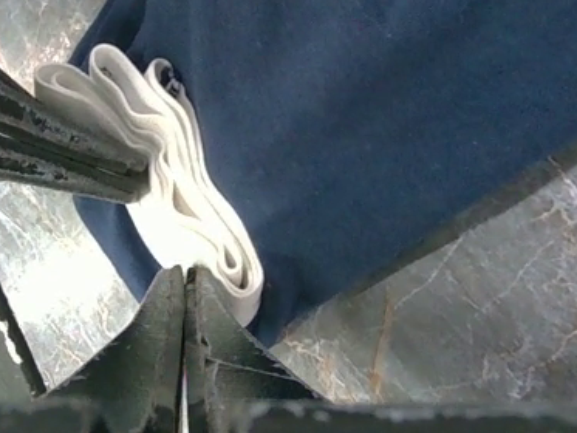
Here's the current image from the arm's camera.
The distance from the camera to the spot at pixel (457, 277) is 5.3 in.
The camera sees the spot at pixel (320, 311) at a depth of 5.9 in.
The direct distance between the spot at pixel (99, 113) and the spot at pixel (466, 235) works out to 3.3 in.
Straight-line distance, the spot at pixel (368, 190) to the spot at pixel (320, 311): 1.3 in.
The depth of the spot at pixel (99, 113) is 5.9 in.
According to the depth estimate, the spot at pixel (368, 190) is 5.1 in from the camera.
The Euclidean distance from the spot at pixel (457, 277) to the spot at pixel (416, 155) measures 1.0 in.
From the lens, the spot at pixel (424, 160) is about 4.9 in away.
